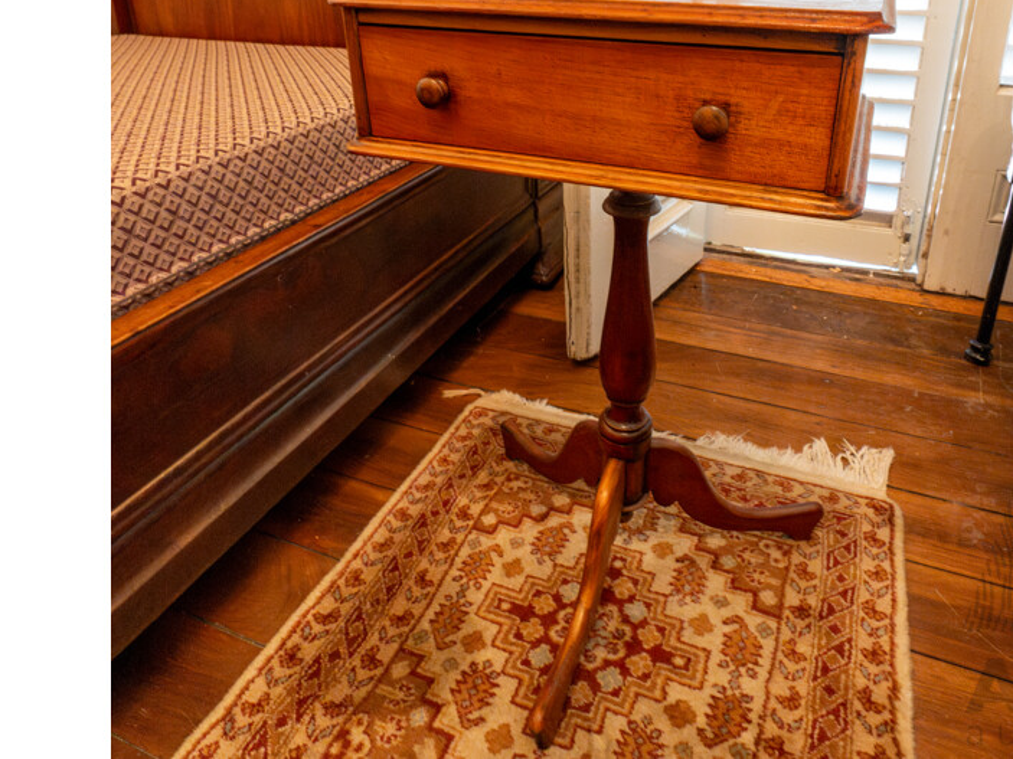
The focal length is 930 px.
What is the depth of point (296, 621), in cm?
111.7
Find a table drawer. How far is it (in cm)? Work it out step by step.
Position in the image: (610, 104)
Edges: (366, 77), (849, 126)
Size in pixels = √((849 − 366)² + (126 − 77)²) = 485 px
Real size ≈ 42.1 cm
Distance from the camera = focal length × real size ÷ size in pixels = 930 × 42.1 ÷ 485 = 80.7 cm
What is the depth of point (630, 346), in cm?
109.2
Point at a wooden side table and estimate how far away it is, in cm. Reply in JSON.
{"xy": [639, 133], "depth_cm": 80.7}
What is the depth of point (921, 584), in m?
1.178
